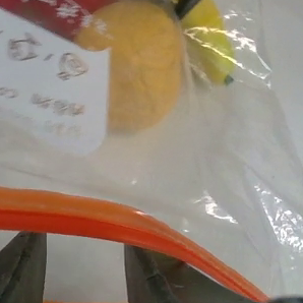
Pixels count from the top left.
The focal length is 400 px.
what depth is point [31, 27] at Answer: 15.3 centimeters
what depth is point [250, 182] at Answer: 21.8 centimeters
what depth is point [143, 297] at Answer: 9.6 centimeters
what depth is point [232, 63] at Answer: 25.4 centimeters
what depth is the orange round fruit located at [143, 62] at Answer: 19.1 centimeters
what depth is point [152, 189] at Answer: 20.2 centimeters
